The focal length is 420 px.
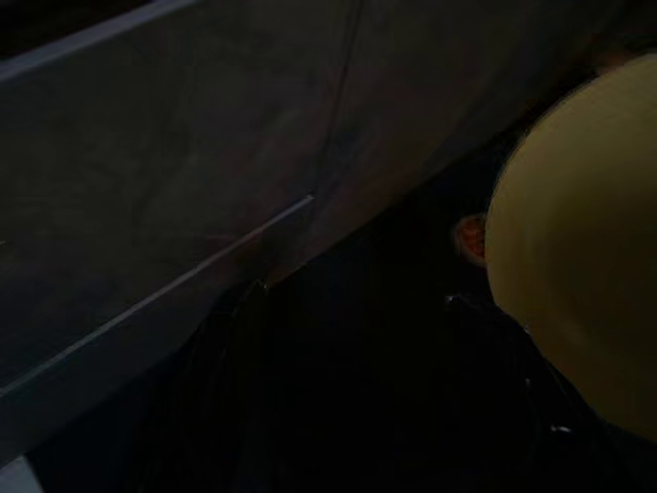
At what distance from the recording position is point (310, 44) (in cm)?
19.8

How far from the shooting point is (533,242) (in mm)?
297

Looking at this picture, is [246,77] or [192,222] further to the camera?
[192,222]

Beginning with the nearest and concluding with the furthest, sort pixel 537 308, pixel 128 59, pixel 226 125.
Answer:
pixel 128 59, pixel 226 125, pixel 537 308

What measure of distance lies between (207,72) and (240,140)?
0.06 metres

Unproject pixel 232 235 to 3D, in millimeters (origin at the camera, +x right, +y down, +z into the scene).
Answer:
(-78, -6, 330)

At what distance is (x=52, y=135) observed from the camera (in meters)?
0.14

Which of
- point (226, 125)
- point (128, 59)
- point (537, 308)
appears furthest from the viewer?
point (537, 308)

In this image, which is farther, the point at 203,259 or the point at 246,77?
the point at 203,259

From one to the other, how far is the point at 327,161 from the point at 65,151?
0.21m

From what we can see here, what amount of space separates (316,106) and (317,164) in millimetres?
79

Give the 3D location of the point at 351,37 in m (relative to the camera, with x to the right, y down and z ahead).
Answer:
(0.011, -0.109, 0.217)

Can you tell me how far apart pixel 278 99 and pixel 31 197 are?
4.79 inches

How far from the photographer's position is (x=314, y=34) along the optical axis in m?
0.19

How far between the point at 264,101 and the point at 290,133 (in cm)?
4.7

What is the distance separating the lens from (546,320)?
0.973 feet

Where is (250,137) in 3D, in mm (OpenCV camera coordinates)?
(-45, -59, 230)

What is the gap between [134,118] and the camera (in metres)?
0.16

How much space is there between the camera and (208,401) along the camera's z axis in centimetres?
6.8

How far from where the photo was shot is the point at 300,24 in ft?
0.59

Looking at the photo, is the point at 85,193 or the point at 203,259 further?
the point at 203,259

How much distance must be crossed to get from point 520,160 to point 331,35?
162 millimetres

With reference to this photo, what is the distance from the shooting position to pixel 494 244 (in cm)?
30.6
